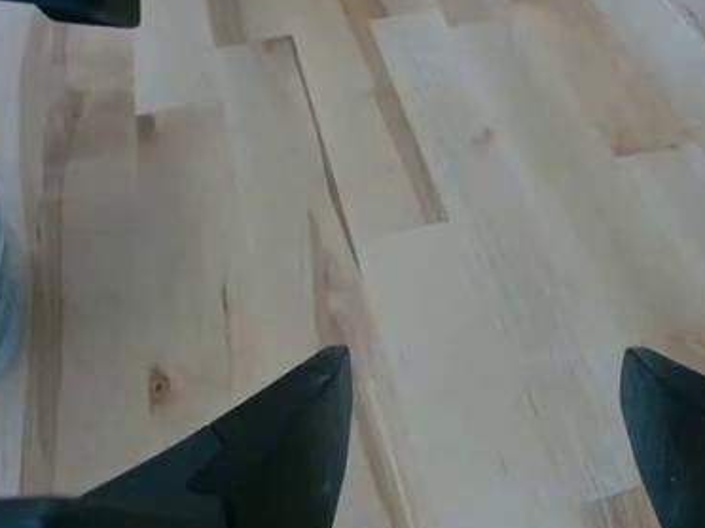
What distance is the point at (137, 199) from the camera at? The z-distance from the camera to the point at (137, 199) is 29 cm.
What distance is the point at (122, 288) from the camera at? The z-distance from the camera to the point at (122, 288) is 27 cm.
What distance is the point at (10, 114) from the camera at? The z-distance from the camera to the point at (10, 114) is 34 cm.
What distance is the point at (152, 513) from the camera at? The z-distance from the camera to the point at (152, 513) is 5 cm.
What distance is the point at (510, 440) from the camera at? The z-distance from the camera to the point at (510, 440) is 21 cm.
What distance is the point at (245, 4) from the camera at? The z-distance from the camera to the point at (245, 4) is 37 cm.
